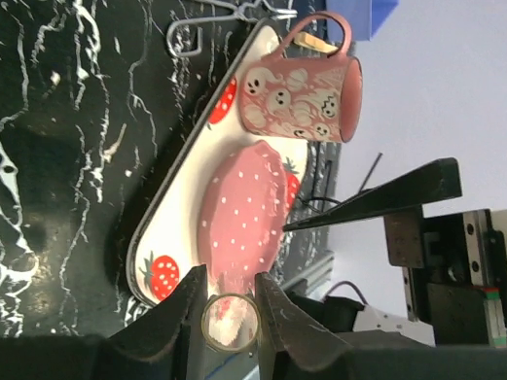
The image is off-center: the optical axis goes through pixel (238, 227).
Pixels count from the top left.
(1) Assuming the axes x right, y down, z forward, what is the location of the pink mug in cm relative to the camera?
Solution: (5.5, -13.3, 39.0)
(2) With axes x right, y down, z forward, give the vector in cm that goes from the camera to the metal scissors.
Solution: (0.4, -23.0, 40.1)
